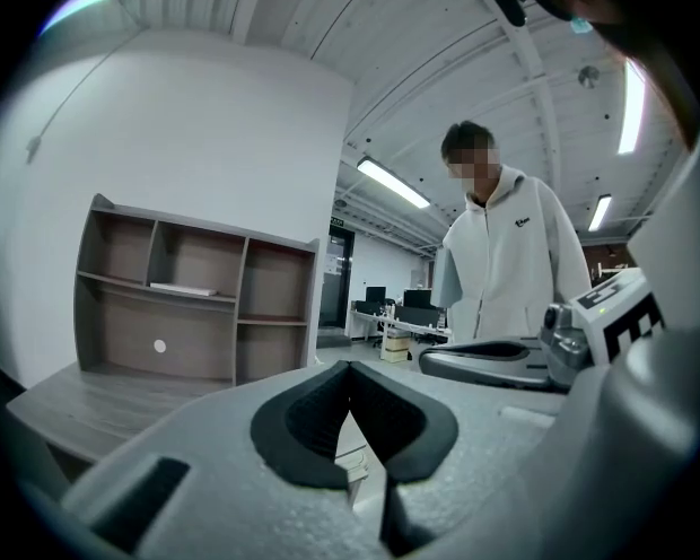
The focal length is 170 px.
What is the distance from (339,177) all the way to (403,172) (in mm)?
971

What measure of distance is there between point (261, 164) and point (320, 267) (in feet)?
1.782

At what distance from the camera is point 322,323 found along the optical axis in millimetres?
3862

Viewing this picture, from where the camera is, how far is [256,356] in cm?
61.5

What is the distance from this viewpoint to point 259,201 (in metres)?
0.626

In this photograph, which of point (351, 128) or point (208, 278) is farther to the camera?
point (351, 128)

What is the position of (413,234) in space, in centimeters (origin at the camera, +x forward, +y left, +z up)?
(397.8, -157.1, 112.7)

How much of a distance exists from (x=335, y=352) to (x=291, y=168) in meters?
3.132

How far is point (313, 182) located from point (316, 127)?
1.277ft

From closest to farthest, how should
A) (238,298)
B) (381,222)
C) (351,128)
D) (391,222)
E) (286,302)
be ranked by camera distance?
1. (238,298)
2. (286,302)
3. (351,128)
4. (391,222)
5. (381,222)

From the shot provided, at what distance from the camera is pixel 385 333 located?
304.3 cm

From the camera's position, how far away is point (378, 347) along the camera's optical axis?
372.7cm

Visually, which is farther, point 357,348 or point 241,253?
point 357,348

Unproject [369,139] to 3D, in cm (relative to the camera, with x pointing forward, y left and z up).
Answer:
(165.6, -23.4, 165.0)

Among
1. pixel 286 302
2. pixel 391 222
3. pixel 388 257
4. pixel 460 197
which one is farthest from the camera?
pixel 388 257

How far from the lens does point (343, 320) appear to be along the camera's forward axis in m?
3.957

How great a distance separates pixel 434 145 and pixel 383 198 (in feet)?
4.431

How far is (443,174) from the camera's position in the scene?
6.725 ft

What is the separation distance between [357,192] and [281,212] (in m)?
2.374

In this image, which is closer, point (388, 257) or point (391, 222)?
point (391, 222)

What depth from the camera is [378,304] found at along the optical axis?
328.9 cm

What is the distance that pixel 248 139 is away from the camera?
0.575 meters

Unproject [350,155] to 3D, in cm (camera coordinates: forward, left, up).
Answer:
(179.8, -0.9, 151.8)
